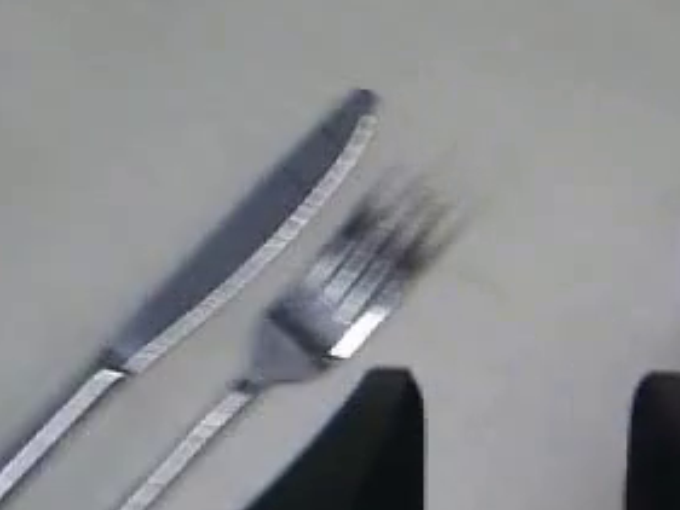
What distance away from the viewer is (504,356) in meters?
0.323

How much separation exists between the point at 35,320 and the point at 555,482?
0.153 m

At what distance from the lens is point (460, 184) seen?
33.3cm

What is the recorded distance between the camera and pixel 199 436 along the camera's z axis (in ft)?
1.110

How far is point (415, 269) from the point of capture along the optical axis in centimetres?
33.2

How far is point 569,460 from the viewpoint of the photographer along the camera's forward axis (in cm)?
31.4

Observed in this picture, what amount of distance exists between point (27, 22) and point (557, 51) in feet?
0.527

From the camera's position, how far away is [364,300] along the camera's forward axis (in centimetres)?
33.4

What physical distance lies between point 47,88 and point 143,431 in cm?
10.6

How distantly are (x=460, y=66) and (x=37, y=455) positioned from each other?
0.159 meters

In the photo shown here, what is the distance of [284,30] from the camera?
13.90 inches

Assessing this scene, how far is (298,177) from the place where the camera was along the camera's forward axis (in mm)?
344

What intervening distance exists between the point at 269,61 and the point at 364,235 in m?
0.060

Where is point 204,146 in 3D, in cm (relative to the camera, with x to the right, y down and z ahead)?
(-3.9, -3.2, 35.2)

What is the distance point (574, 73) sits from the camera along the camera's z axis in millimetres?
330

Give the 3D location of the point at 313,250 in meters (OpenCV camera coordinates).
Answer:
(-0.007, -0.001, 0.339)

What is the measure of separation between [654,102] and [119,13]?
162 mm

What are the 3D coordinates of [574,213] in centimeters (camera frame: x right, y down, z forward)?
(6.4, -1.1, 32.4)

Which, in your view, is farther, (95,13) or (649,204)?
(95,13)
